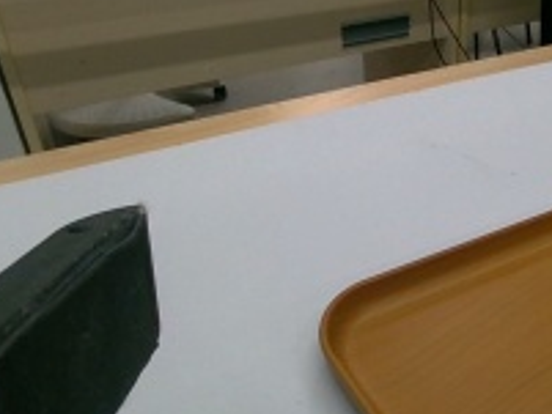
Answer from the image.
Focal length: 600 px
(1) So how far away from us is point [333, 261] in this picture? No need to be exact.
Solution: Approx. 29cm
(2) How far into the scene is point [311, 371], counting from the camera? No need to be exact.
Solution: Approx. 23cm
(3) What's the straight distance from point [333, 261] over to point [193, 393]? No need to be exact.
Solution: Approx. 9cm
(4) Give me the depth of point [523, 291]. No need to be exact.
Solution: Approx. 25cm
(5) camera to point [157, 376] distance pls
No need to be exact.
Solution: Approx. 24cm
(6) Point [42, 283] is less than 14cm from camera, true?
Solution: Yes
